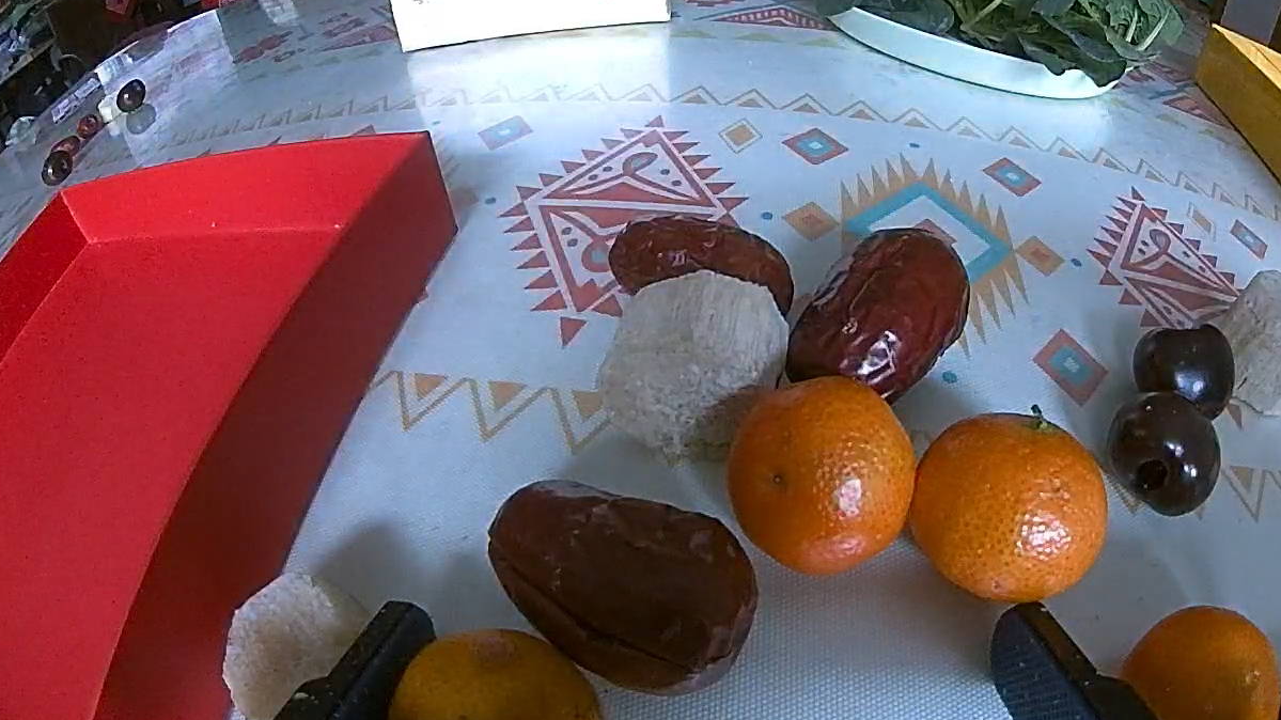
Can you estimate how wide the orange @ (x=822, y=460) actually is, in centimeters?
3.1
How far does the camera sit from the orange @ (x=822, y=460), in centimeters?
10.1
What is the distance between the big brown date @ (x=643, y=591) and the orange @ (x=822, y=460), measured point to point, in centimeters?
3.4
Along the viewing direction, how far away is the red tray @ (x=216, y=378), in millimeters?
145
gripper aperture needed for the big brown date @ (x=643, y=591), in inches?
1.1
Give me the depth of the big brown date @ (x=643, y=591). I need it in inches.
3.6
